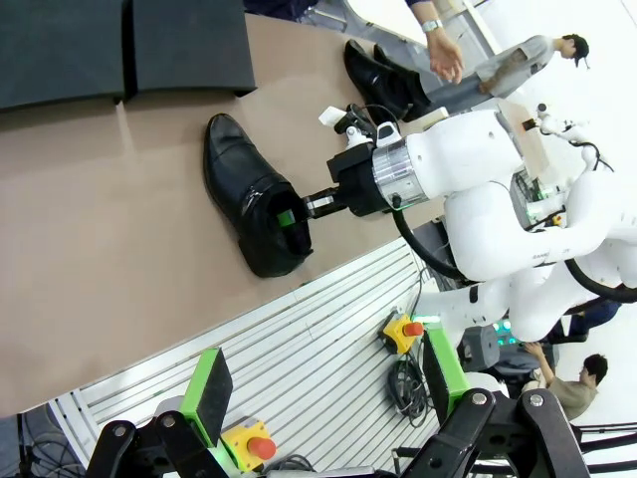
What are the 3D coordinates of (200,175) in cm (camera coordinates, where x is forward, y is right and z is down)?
(53.1, -18.5, -10.8)

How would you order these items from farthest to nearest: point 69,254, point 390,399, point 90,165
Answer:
1. point 390,399
2. point 90,165
3. point 69,254

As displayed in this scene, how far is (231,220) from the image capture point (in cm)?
52.7

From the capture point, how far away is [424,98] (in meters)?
0.95

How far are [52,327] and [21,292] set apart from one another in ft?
0.19

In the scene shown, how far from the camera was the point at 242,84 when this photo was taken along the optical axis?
54.3cm

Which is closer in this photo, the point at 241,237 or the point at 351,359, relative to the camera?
the point at 241,237

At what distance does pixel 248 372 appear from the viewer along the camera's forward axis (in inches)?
25.50

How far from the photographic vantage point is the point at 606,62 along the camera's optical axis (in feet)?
7.76

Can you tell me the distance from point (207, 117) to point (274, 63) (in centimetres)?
24.0

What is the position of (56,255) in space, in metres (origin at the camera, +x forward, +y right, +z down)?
(0.363, -0.326, 0.013)

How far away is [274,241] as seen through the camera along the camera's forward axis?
502 mm

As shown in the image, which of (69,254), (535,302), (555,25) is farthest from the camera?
(555,25)

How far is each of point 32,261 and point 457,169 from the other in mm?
516

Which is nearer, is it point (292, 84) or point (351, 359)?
point (292, 84)

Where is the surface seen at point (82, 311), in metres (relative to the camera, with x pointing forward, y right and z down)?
(0.372, -0.292, 0.081)

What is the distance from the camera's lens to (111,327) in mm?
393

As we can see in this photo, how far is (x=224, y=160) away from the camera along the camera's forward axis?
0.52 m

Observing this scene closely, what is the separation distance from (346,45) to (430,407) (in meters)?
1.05

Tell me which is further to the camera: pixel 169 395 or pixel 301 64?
pixel 301 64

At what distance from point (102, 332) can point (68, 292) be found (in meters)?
0.07

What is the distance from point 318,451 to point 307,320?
0.30 m

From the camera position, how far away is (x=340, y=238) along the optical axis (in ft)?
2.31
